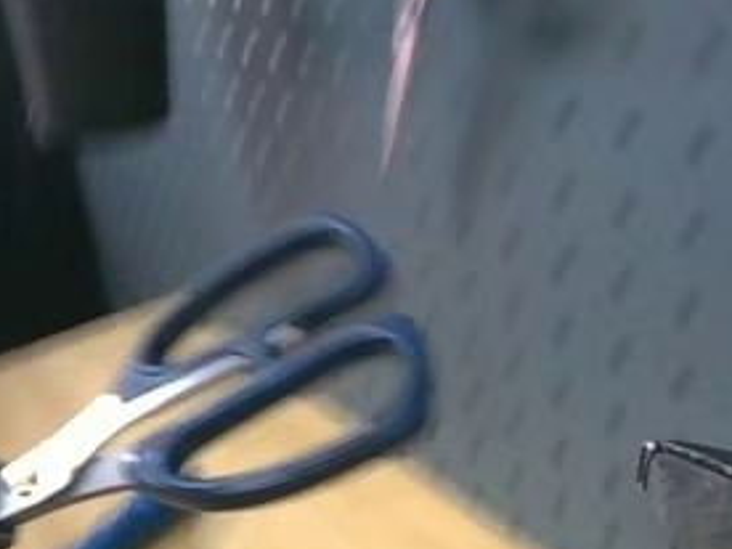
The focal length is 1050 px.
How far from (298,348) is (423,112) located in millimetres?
168

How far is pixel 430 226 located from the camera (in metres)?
0.396

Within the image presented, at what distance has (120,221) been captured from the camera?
0.694 m

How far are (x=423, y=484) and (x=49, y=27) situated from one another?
0.249 metres

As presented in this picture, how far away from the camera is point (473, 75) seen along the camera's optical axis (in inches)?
13.65

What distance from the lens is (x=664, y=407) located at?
1.069ft

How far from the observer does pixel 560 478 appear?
38.1cm

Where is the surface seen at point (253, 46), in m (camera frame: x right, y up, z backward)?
(-0.050, 0.098, -0.463)

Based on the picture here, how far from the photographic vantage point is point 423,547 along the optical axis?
0.425 meters

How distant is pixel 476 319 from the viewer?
0.391 metres

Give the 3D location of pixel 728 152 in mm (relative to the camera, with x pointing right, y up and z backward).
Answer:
(87, 29, -281)

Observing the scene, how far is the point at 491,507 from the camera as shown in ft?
1.388

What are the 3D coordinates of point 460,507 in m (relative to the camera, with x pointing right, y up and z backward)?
(0.039, -0.099, -0.446)

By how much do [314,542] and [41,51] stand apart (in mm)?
233

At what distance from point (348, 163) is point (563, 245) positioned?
0.381ft

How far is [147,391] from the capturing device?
0.239 meters
